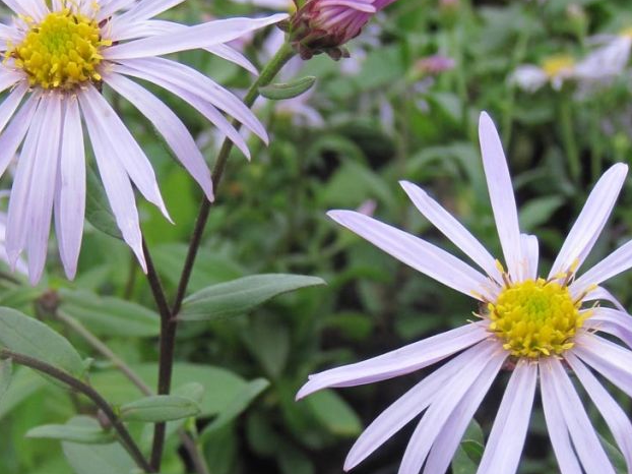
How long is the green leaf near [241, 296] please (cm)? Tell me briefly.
I'd put the green leaf near [241, 296] at 1.8 cm.
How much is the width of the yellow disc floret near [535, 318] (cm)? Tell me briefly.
About 1.1 cm across.
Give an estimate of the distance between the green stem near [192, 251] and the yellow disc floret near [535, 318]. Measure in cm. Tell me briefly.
About 4.0 cm.
